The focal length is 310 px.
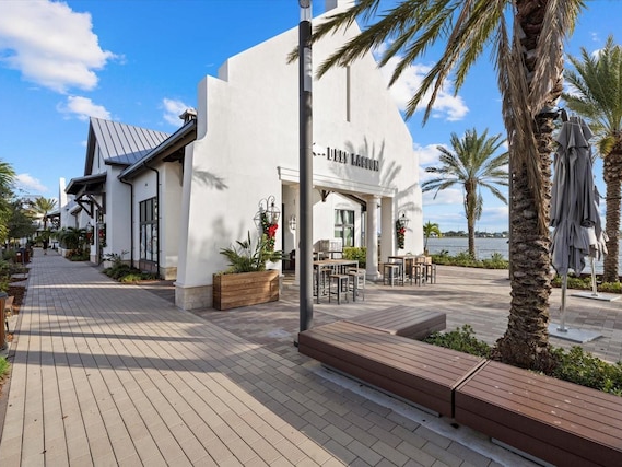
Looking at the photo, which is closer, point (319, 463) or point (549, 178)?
point (319, 463)

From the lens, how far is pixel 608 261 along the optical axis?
9950 millimetres

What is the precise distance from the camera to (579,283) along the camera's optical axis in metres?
9.76

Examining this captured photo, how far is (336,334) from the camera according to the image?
4013 mm

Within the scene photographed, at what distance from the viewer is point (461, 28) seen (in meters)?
4.72

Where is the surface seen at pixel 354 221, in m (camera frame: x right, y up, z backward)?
(2.74, 0.76, -19.66)

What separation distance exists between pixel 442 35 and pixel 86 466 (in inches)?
276

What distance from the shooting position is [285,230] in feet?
48.7

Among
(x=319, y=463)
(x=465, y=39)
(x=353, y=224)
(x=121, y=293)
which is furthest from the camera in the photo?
(x=353, y=224)

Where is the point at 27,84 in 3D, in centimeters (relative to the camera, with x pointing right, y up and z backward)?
(-1200, 628, -1245)

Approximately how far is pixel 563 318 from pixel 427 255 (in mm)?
10630

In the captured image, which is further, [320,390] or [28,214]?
[28,214]

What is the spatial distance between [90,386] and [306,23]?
5722mm

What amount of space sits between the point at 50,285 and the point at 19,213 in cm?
1010

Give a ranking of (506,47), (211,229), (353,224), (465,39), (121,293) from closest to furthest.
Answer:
(506,47)
(465,39)
(211,229)
(121,293)
(353,224)

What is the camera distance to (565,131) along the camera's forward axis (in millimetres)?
5236

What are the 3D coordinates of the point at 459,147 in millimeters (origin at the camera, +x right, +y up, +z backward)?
(8768, 5114, -18494)

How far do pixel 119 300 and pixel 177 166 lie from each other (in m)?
5.48

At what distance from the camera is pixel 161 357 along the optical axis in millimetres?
4441

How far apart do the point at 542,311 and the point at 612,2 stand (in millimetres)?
3574

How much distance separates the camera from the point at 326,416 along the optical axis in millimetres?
3025

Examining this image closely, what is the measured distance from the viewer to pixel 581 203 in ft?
17.0
